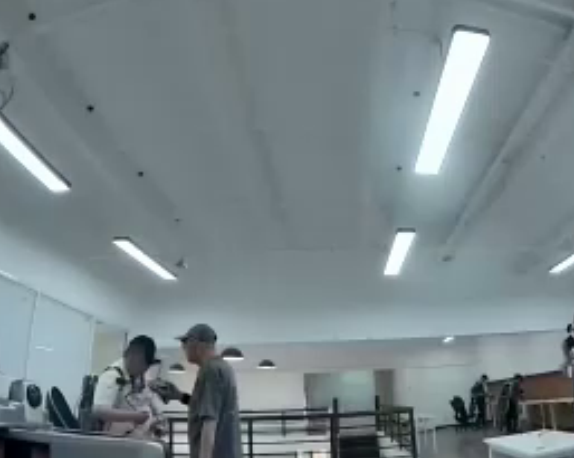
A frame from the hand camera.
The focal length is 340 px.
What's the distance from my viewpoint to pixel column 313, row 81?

Close to 2.8m.

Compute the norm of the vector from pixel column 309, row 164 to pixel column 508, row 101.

Roughly 2.1m in a straight line.

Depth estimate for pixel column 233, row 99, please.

Roughly 3.1m from the viewpoint.

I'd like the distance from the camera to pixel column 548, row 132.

About 2.4m from the camera.

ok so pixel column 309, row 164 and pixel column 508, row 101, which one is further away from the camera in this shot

Pixel column 309, row 164.

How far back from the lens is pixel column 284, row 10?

Close to 2.4m.

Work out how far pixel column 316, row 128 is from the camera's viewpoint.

Depth: 3.3m.

